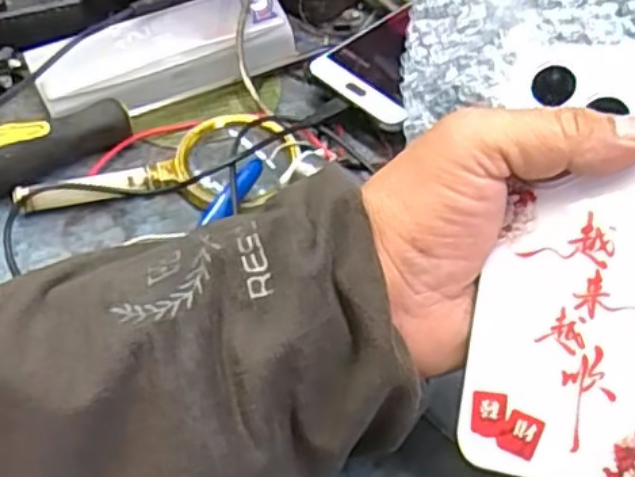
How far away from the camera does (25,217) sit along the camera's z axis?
0.432 m

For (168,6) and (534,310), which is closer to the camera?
(534,310)

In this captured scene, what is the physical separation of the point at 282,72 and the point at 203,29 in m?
0.056

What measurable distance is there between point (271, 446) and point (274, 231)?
0.240 ft

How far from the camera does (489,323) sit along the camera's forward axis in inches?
11.43

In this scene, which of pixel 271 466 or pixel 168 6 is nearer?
pixel 271 466

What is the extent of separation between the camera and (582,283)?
10.90 inches

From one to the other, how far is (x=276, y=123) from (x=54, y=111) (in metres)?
0.127

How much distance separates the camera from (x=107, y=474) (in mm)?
275

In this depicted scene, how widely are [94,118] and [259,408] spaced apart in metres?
0.248

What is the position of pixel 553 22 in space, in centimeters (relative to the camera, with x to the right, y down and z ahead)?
(12.0, -11.0, 39.5)

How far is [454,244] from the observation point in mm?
275

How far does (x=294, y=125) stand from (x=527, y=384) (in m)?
0.232

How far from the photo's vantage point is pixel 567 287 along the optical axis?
0.914 feet

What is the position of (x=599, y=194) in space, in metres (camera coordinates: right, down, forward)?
(0.102, -0.016, 0.283)

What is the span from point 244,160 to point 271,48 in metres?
0.109

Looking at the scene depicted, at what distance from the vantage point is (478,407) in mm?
284

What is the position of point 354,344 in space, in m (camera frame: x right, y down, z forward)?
(0.012, 0.036, 0.271)

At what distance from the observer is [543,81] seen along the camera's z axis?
301 millimetres

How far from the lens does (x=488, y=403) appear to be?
282 millimetres

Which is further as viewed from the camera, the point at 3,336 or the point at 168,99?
the point at 168,99
